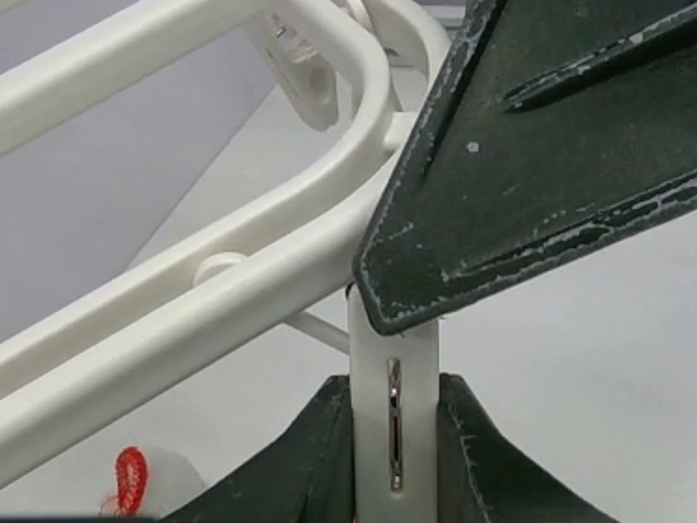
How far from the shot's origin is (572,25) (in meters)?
0.11

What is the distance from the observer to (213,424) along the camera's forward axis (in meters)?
0.60

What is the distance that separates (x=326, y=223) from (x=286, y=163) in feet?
2.27

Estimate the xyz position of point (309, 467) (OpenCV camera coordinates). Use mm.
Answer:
(-5, 27, 95)

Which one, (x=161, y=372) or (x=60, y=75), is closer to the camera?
(x=161, y=372)

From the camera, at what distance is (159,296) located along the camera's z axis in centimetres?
12.8

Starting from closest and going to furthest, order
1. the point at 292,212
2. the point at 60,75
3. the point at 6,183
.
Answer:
the point at 292,212, the point at 60,75, the point at 6,183

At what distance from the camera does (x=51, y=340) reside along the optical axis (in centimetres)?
11.6

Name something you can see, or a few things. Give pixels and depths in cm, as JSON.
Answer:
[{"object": "clip", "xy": [395, 479], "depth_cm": 11.8}]

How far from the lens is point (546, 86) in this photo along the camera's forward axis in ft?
0.34

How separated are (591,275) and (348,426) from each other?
50.0cm

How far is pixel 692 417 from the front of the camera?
0.47 m

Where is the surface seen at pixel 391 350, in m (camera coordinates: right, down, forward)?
(0.007, 0.015, 0.122)

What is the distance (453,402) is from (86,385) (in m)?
0.06

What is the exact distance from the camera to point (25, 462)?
114 millimetres

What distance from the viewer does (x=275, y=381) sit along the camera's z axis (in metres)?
0.61

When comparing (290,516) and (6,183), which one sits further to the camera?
(6,183)

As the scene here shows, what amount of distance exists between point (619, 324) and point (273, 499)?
1.647ft
